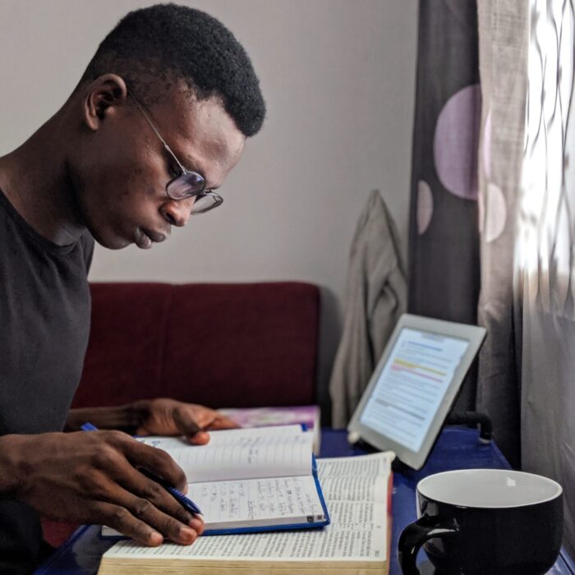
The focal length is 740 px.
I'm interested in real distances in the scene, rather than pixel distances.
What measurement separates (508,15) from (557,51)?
0.27 meters

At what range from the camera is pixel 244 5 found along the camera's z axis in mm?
2078

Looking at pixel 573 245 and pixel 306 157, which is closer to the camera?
pixel 573 245

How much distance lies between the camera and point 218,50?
3.10ft

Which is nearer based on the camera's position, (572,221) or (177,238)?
(572,221)

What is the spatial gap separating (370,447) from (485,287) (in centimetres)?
35

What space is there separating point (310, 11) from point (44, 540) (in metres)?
1.57

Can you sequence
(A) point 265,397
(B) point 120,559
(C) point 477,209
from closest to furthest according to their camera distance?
(B) point 120,559 → (C) point 477,209 → (A) point 265,397

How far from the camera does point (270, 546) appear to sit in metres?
0.74

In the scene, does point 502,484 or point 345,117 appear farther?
point 345,117

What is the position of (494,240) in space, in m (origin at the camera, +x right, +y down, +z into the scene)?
(0.36, -0.08, 1.28)

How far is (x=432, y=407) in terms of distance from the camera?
1.15m

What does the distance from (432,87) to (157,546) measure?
3.76 feet

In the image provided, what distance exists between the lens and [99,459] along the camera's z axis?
714mm

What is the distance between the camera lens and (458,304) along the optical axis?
1.48 metres

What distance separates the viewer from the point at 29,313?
3.29ft

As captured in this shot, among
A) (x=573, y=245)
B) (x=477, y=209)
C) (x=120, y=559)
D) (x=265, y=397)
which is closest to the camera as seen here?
(x=120, y=559)

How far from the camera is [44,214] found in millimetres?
1001

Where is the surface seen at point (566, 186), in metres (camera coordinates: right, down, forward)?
(0.34, -0.13, 0.91)

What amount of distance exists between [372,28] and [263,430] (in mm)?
1342

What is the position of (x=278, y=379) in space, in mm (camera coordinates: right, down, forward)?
(-23, 244, 1968)

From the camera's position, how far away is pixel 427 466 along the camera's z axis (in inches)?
44.6

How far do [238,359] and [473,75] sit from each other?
940 millimetres
